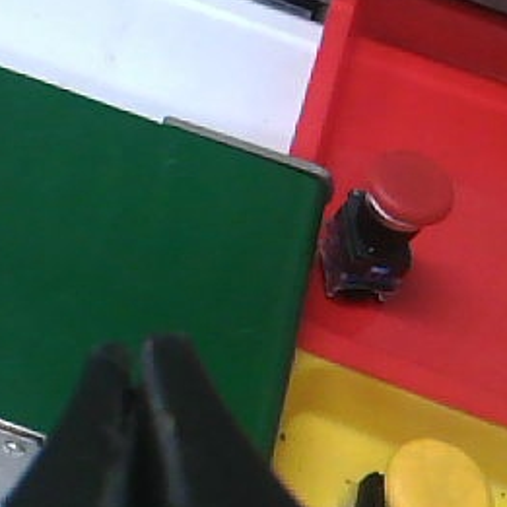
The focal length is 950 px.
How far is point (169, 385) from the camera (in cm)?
10.1
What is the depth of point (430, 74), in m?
0.568
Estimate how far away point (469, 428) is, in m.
0.407
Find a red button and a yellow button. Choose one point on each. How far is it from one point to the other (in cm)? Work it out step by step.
Red button: at (406, 185), depth ≈ 41.1 cm
Yellow button: at (438, 496), depth ≈ 33.1 cm
Gap across the image ≈ 10.5 cm
Depth gap = 41.1 - 33.1 = 8.0 cm
Total distance = √(gap across the image² + depth gap²) = √(10.5² + 8.0²) = 13.2 cm
